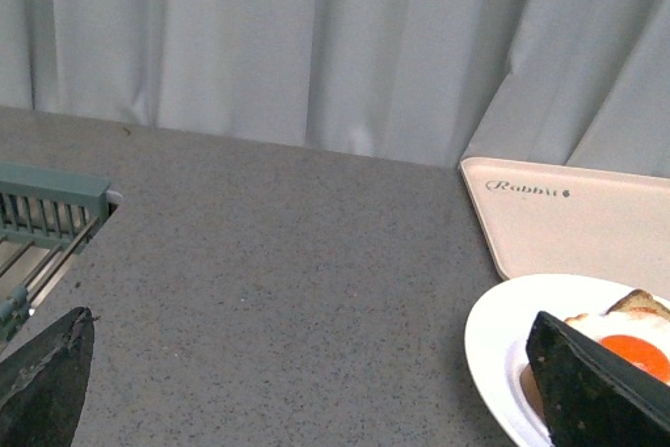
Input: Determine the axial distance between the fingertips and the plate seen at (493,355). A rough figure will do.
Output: 20 cm
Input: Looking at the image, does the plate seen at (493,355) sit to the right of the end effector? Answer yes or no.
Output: yes
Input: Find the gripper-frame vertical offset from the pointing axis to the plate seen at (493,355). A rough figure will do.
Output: down 20 cm
